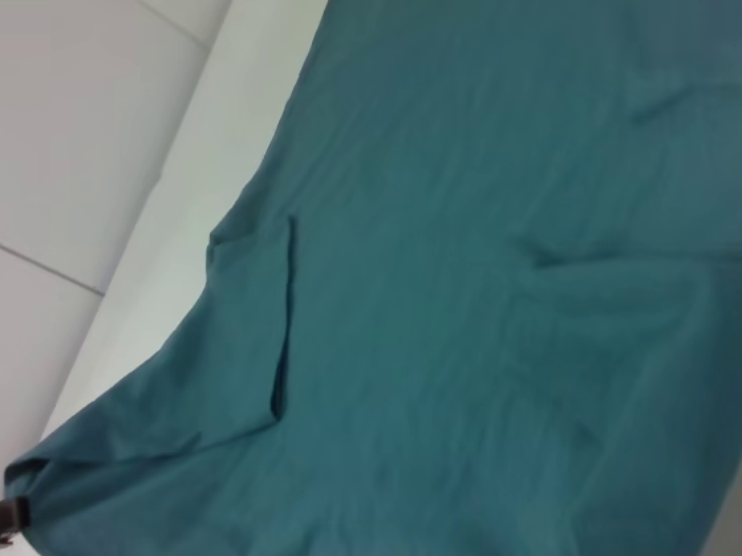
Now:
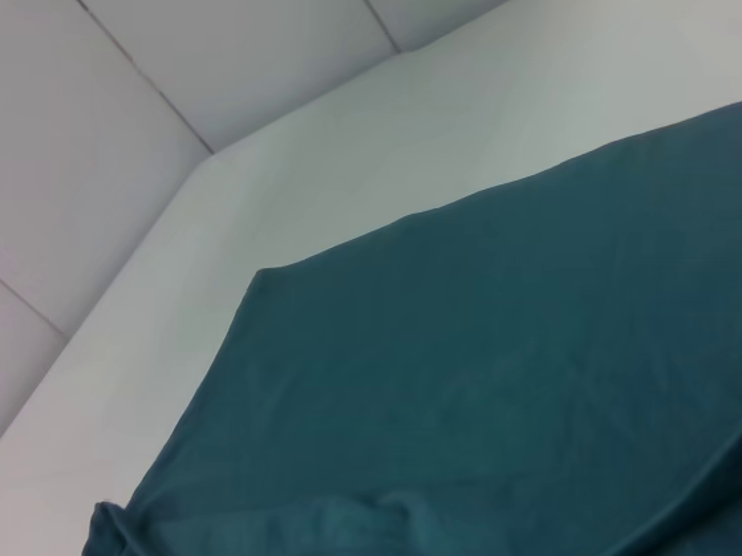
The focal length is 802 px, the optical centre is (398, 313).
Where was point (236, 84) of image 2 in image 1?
out of view
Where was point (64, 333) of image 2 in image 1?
[204, 43]
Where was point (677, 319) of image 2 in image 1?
out of view
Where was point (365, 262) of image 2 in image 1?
out of view
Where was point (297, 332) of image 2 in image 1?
out of view
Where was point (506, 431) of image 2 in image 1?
out of view
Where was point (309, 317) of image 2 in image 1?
out of view
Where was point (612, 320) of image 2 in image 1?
out of view
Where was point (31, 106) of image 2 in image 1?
out of view
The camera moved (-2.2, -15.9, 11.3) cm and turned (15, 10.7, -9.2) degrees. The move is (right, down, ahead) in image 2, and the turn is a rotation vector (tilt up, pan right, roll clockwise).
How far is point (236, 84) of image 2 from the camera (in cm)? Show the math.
In image 1: out of view, so can't triangulate
Estimated depth ≈ 111.0 cm
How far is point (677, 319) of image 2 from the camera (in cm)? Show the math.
In image 1: out of view, so can't triangulate
Estimated depth ≈ 40.0 cm
